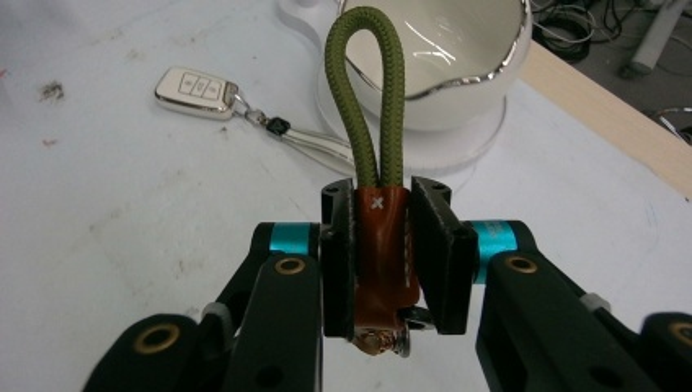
Measured from the camera, the surface at x=102, y=294 is 0.23 m away.
Between the surface at x=539, y=216 and the surface at x=69, y=302, the more distant from the lens is the surface at x=539, y=216.
From the lens, the surface at x=616, y=59 is about 1.26 m away.
In camera coordinates, the surface at x=632, y=167 has a depth of 0.30 m.
